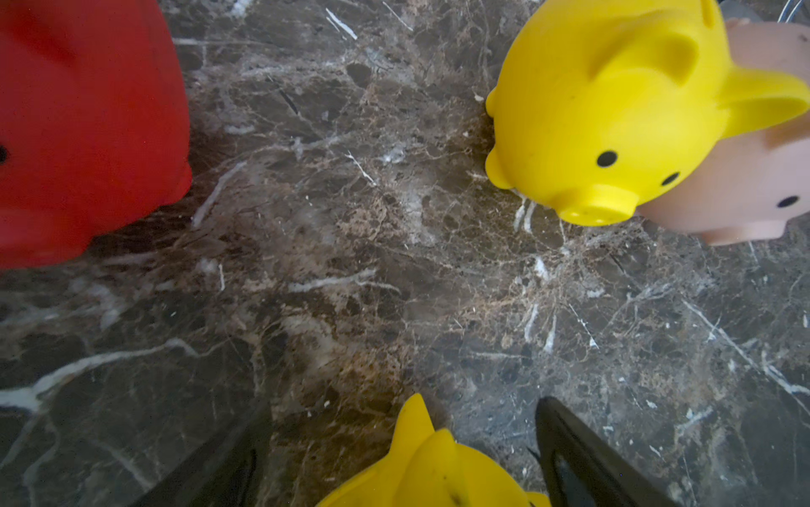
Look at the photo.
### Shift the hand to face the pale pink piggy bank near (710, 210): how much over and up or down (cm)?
About 18.1 centimeters to the right and 3.4 centimeters up.

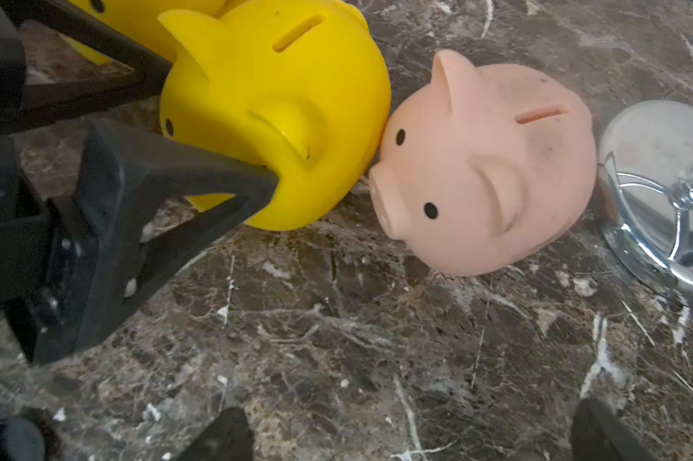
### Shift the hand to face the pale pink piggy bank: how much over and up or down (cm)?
About 3.1 centimeters to the right and 0.6 centimeters up.

